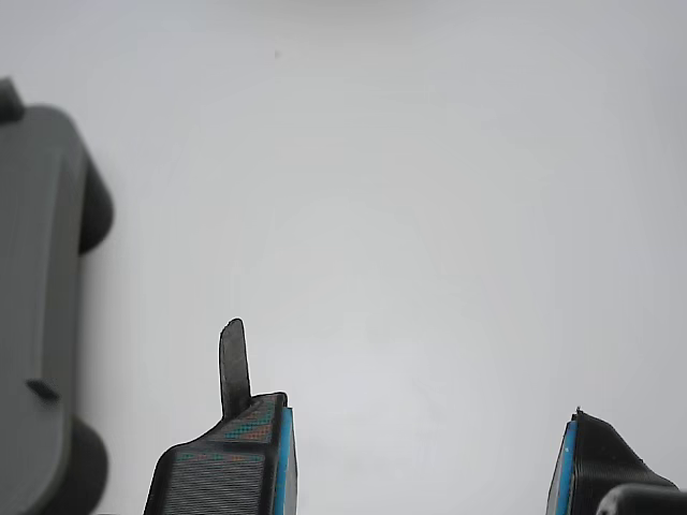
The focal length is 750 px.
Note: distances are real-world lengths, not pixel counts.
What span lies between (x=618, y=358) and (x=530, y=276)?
0.05 metres

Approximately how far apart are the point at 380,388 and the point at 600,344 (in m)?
0.09

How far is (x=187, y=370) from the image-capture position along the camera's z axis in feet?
0.94

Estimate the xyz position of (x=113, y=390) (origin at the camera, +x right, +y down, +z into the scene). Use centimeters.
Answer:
(-9.8, 4.7, 28.3)

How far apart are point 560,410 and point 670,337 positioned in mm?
62

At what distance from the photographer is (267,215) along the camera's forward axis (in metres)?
0.32

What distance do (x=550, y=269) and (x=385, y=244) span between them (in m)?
0.07

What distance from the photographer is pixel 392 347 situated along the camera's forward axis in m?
0.29

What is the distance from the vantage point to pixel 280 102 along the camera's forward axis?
34.2 cm

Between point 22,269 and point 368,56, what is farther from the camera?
point 368,56

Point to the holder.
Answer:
[38, 299]

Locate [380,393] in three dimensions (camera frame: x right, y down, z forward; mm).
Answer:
(9, 46, 283)

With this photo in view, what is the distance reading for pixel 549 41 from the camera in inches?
14.19

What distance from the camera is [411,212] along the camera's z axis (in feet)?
1.04

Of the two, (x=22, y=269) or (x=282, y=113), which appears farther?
(x=282, y=113)

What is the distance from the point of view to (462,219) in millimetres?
315

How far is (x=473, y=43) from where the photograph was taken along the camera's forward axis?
35.8cm
